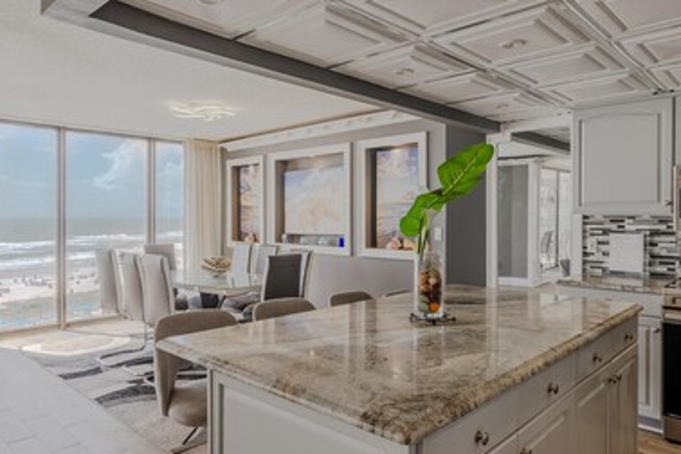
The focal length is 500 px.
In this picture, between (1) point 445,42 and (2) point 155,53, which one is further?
(2) point 155,53

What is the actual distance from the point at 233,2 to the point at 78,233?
194 inches

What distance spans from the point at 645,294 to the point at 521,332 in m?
1.85

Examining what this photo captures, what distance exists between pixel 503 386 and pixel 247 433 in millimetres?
762

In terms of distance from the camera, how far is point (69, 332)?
5831mm

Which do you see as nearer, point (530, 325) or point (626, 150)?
point (530, 325)

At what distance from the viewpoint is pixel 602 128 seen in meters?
3.87

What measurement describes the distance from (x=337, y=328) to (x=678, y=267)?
2.95m

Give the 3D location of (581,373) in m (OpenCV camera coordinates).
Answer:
(0.92, 0.56, 1.93)

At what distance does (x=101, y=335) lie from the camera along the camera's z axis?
18.6 feet

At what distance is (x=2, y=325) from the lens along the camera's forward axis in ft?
18.6

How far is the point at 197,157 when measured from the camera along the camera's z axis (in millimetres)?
6989

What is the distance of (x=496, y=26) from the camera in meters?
2.45

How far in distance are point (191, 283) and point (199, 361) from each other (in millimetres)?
3070

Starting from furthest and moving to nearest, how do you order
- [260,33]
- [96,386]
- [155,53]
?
[96,386]
[155,53]
[260,33]

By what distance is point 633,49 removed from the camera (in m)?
2.77

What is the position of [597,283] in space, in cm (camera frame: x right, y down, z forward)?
(180, 40, 356)

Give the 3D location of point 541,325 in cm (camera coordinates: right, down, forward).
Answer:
(81, 40, 205)

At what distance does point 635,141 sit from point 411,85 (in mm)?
1720

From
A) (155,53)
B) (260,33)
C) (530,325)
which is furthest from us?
(155,53)

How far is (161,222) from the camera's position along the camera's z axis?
6917 millimetres

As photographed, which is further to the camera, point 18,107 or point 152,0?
point 18,107

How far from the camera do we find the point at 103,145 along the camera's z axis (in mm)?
6391
